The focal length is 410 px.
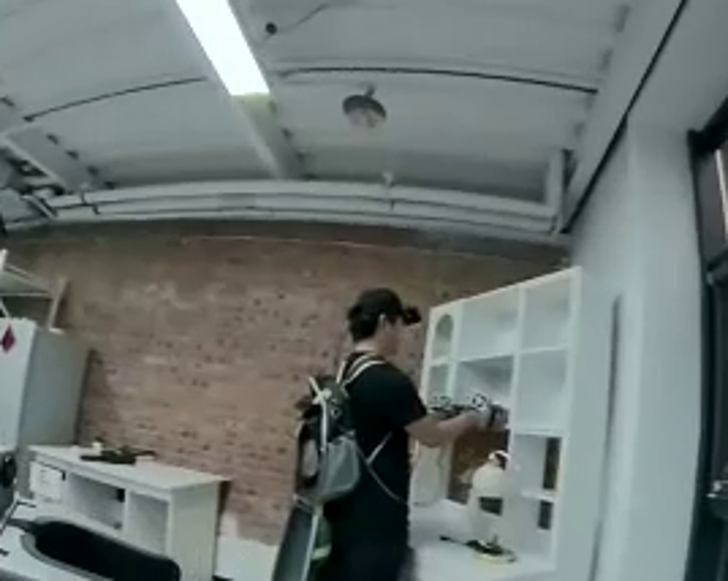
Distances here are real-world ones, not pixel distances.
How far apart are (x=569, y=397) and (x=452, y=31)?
1.710m

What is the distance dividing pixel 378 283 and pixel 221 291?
116.6 cm

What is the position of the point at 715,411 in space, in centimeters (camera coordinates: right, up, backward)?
(119.7, -35.7, -106.5)

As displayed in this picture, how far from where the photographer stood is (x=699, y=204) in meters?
1.393

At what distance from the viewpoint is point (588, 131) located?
2084 mm

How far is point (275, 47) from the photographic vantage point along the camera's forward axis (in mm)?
2142

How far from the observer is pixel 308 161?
3.094 m

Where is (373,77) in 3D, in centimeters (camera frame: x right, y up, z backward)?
(2.5, 115.1, -223.7)

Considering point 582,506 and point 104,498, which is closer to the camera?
point 582,506

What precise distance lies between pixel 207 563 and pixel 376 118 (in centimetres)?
270.1

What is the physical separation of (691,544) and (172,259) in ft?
12.068

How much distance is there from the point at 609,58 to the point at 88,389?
4.023 metres

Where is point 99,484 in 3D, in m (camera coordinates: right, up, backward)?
(-1.847, -1.195, -2.440)

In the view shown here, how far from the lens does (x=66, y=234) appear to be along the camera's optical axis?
3.709 metres

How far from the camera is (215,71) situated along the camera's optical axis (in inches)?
74.17

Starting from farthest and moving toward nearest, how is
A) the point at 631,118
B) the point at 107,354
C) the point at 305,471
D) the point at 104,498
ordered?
1. the point at 107,354
2. the point at 104,498
3. the point at 631,118
4. the point at 305,471

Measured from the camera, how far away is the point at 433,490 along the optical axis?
6.918ft

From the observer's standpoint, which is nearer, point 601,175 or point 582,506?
point 582,506

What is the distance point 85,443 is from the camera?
291.5 cm

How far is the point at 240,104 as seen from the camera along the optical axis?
7.543 ft

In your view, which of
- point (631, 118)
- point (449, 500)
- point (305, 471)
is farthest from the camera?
point (449, 500)

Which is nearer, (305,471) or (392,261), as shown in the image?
(305,471)

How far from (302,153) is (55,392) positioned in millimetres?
2488
